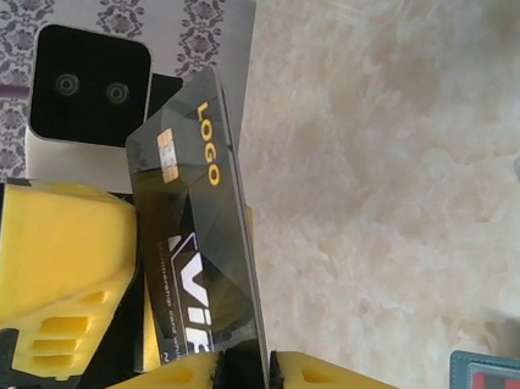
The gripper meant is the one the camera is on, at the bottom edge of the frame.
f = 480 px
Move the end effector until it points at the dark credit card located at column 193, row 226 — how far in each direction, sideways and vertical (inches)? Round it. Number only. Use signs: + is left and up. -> 0, 1
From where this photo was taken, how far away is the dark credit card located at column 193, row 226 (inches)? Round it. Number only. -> 4
